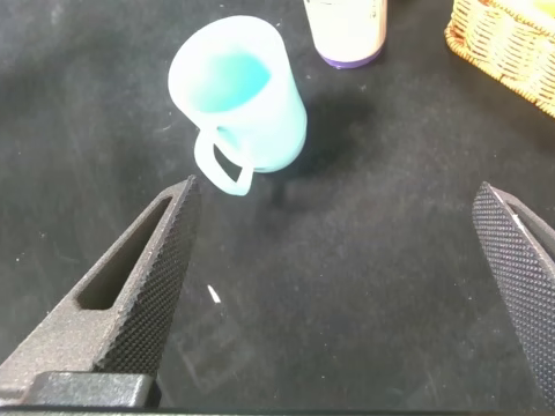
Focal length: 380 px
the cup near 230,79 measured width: 7.2 centimeters
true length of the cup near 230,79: 10.8 centimeters
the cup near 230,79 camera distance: 26.2 centimeters
